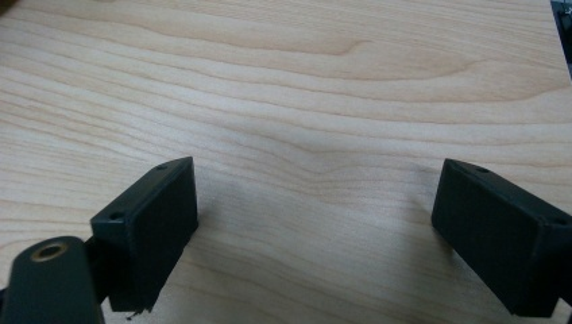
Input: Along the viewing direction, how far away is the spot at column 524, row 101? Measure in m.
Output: It's 0.126 m away.
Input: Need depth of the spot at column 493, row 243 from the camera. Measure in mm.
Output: The camera is 70 mm from the spot at column 493, row 243.
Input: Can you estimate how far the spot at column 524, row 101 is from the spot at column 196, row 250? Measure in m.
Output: Roughly 0.147 m.
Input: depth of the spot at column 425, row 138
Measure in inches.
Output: It's about 4.6 in away.
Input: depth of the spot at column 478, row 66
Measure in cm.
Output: Somewhere near 13.5 cm.
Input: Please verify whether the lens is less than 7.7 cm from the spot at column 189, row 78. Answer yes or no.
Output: no
